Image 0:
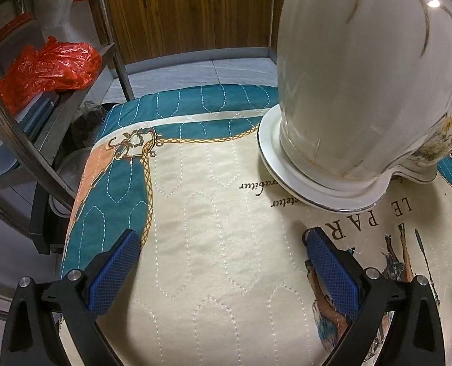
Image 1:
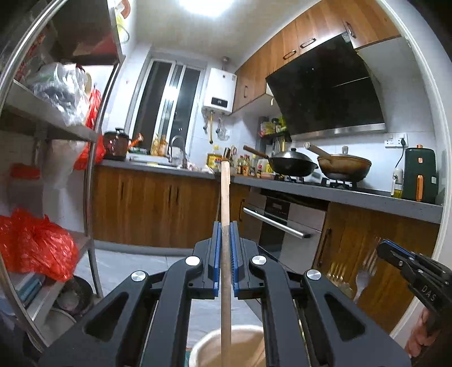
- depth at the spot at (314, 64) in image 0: 0.059 metres
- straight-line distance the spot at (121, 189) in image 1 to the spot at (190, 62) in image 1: 1.905 metres
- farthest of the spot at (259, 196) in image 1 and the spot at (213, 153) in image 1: the spot at (213, 153) in image 1
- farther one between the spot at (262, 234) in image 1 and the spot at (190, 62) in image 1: the spot at (190, 62) in image 1
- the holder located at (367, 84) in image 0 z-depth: 0.048 metres
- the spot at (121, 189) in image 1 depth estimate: 1.229 metres
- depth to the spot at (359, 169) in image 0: 0.083 metres
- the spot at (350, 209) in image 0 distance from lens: 0.101 metres
